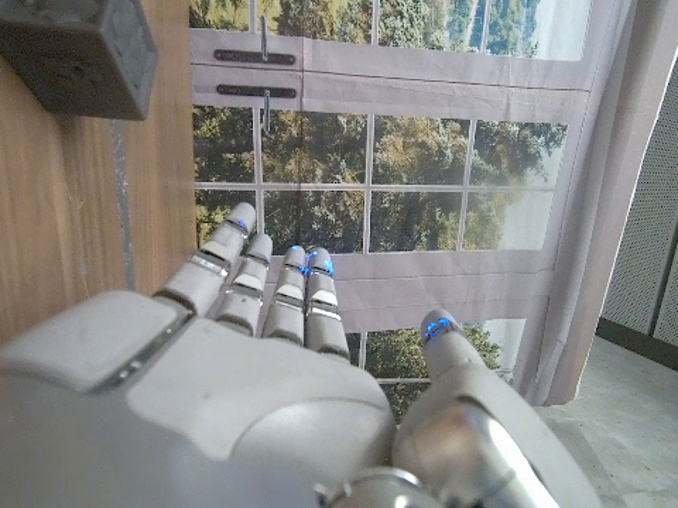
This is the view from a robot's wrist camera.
Q: What's the straight distance from the block at 65,55 over to the spot at 71,182 in m?
A: 0.080
Q: How much distance separates the camera from the spot at 342,289 in m?
A: 0.617
Q: Which object has the greater depth, the spot at 71,182 or the block at 65,55?
A: spot at 71,182
